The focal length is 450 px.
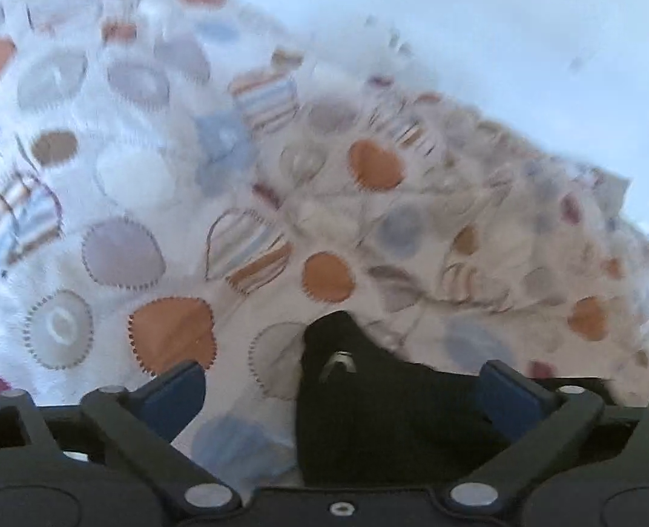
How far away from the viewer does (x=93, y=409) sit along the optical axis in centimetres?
8.4

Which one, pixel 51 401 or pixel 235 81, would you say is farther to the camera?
pixel 235 81

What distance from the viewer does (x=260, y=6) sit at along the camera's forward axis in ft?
3.93

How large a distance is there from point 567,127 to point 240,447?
138.1 cm

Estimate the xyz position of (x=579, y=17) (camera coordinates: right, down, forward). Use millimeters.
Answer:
(753, -734, 1045)

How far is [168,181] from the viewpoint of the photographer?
1.083 feet

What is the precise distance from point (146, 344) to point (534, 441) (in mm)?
247

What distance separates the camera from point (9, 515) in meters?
0.05

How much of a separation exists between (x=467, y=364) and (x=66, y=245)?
1.057ft

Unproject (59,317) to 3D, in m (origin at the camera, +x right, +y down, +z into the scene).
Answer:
(-0.164, 0.034, 0.244)

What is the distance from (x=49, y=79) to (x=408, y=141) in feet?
1.26

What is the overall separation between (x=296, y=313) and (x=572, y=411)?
27.7cm

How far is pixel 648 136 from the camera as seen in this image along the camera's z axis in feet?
3.87

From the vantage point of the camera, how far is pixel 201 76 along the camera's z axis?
0.41 metres

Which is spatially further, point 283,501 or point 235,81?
point 235,81

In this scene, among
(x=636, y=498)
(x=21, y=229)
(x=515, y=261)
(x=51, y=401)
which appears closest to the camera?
(x=636, y=498)

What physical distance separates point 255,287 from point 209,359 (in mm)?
74

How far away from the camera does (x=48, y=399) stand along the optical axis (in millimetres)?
219

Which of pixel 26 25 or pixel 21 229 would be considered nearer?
pixel 21 229

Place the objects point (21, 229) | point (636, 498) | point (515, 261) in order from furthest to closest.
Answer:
point (515, 261) > point (21, 229) > point (636, 498)

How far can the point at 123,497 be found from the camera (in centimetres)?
5.6

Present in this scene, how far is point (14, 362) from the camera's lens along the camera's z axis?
0.22 m

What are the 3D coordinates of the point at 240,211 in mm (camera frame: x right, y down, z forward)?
(-71, -43, 374)
